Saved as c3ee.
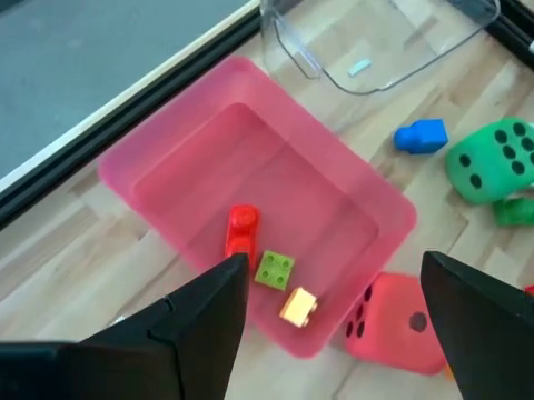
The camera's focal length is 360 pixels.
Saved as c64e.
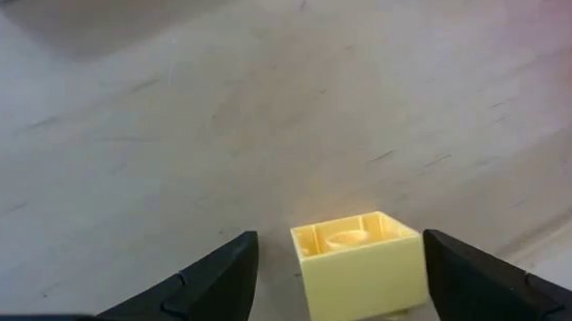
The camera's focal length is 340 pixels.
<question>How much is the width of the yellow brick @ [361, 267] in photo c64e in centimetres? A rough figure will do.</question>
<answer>3 centimetres.</answer>
